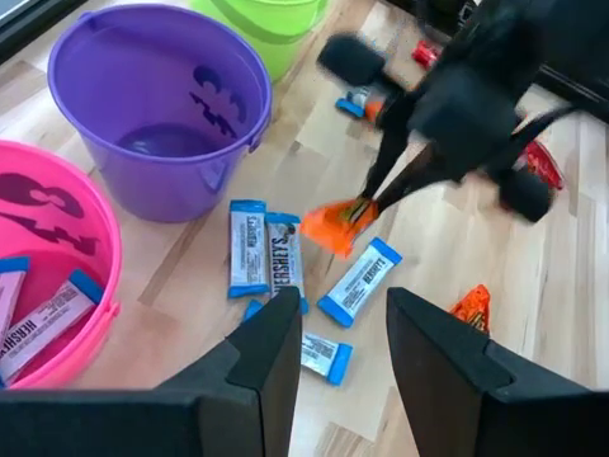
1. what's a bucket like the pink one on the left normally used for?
Holding or carrying candy
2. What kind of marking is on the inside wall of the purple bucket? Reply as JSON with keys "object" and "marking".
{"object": "purple bucket", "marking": "dark face-like cutout or print"}
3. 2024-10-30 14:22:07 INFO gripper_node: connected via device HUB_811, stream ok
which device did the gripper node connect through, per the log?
The gripper node connected via HUB_811.
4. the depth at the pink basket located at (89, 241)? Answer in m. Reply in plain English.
The camera is separated from the pink basket located at (89, 241) by 0.291 m.
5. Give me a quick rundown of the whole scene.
A light wood-look surface holds pink, purple and green buckets, with wrapped candies scattered around and a couple of bars inside the pink one. A black gripper at the upper right is holding an orange-wrapped candy. Dark gripper fingers, slightly open, show at the bottom edge.
